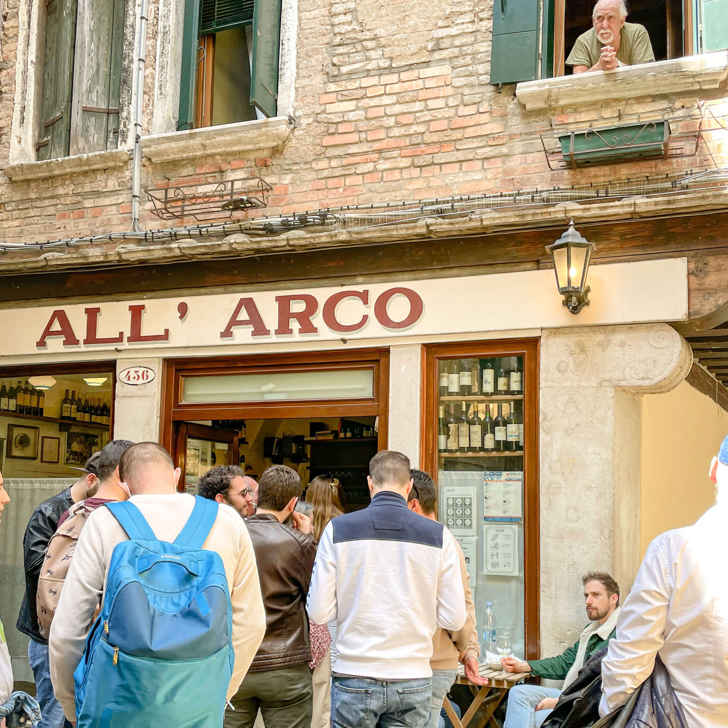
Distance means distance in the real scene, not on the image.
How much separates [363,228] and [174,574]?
4051 millimetres

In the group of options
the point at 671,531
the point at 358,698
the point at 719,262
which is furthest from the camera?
the point at 719,262

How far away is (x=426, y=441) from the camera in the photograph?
6.76 m

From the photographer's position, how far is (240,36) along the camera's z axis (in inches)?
330

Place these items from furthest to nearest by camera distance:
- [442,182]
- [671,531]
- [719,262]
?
1. [442,182]
2. [719,262]
3. [671,531]

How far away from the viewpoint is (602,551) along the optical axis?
19.6ft

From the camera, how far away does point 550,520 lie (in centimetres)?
618

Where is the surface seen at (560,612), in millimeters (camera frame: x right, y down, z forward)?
(1323, 1672, 6056)

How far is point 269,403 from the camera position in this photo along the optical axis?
7413mm

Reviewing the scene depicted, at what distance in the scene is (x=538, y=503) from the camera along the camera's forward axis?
250 inches

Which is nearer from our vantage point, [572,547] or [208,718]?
[208,718]

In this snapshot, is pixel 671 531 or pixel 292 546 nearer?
pixel 671 531

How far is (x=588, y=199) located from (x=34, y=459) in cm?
548

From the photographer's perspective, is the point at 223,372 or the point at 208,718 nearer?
the point at 208,718

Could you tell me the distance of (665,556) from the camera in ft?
9.30

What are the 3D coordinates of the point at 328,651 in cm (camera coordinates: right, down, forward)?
(-24, 190, 598)

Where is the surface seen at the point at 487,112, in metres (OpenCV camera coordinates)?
(0.93, -1.90, 6.93)

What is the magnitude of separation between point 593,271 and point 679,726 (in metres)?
4.02

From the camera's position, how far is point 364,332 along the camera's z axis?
6914mm

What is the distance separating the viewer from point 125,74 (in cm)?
832

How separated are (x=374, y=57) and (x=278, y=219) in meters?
1.54

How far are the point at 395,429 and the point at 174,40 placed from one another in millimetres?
4185

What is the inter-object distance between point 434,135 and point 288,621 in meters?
4.12
